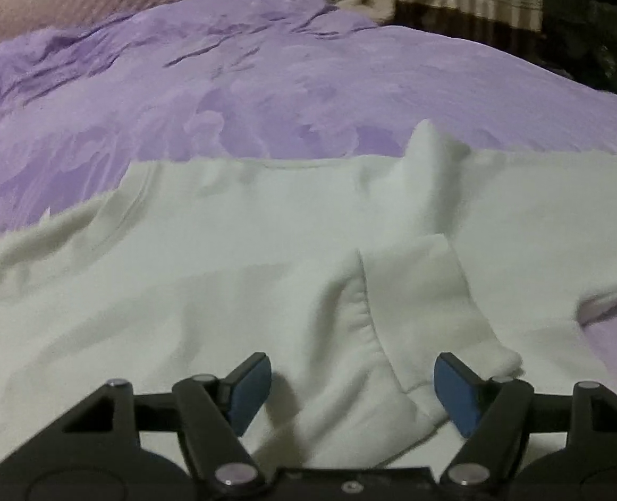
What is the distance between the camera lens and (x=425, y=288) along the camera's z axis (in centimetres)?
18.2

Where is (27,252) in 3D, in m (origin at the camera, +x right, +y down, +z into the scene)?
(-0.198, -0.001, 0.227)

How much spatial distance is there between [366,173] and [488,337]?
0.157 meters

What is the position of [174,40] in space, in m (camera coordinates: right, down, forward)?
(-0.424, -0.633, 1.042)

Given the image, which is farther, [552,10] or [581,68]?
[581,68]

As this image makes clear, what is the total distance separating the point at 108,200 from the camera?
26.0cm

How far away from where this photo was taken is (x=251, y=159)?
0.313m

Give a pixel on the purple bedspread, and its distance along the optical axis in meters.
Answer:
(238, 94), 0.488 meters

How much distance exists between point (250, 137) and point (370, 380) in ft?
0.895

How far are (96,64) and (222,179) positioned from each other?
1.069m

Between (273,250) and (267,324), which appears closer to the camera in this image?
(267,324)

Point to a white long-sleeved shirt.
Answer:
(238, 280)

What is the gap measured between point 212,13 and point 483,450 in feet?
4.453

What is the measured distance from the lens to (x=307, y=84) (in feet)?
1.646

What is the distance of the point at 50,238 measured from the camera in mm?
235

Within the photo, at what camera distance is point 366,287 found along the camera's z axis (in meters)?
0.183

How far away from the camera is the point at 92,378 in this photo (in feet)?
0.504

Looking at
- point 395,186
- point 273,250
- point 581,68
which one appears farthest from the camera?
point 581,68

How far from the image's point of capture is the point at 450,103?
414 millimetres
